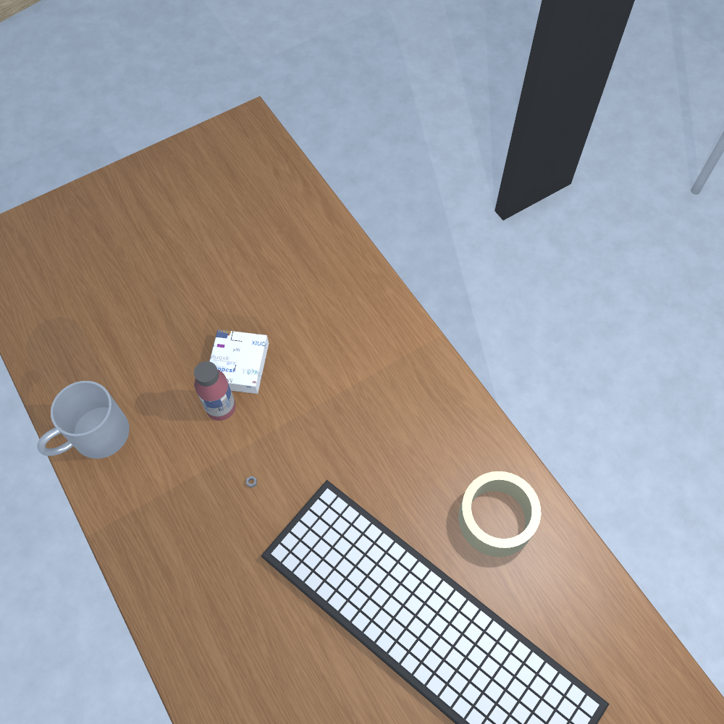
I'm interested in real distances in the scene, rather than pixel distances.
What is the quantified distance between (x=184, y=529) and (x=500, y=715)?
45.2 cm

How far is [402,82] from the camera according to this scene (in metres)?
2.654

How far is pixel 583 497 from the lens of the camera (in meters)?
1.991

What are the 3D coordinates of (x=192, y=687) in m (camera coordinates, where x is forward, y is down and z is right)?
(0.937, 0.391, -0.204)

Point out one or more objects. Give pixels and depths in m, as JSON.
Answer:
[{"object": "box", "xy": [240, 358], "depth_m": 1.107}, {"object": "bottle", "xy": [213, 391], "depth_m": 1.018}]

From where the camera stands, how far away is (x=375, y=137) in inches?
100.16

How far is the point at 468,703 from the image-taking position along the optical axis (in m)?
0.910

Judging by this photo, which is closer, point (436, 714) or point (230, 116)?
point (436, 714)

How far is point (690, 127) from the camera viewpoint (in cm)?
254.9

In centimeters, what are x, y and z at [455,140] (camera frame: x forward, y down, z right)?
(253.5, -72.1, 30.2)

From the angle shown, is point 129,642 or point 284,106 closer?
point 129,642

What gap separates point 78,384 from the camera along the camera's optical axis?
3.382 feet

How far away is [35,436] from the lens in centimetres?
208.3

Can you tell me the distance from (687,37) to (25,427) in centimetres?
251.2

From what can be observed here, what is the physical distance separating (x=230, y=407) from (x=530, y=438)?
1178 millimetres

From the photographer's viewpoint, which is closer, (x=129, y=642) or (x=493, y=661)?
(x=493, y=661)

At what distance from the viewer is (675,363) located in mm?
2161

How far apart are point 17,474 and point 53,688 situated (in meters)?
0.550
